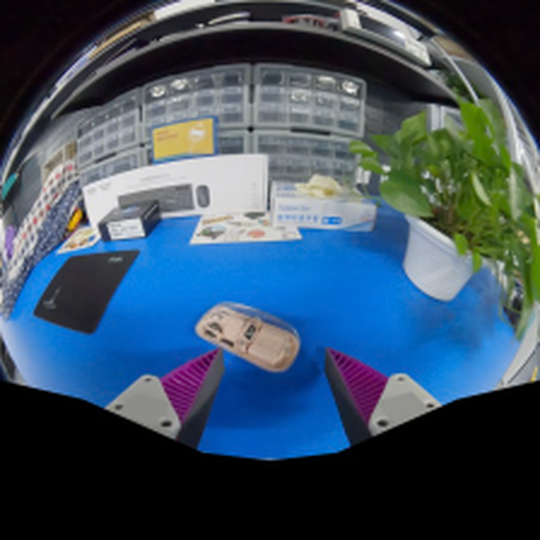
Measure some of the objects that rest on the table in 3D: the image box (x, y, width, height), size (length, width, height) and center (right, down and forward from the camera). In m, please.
- transparent computer mouse: [195, 301, 106, 70]; [0.108, 0.064, 0.016]; [-0.020, 0.066, 0.219] m

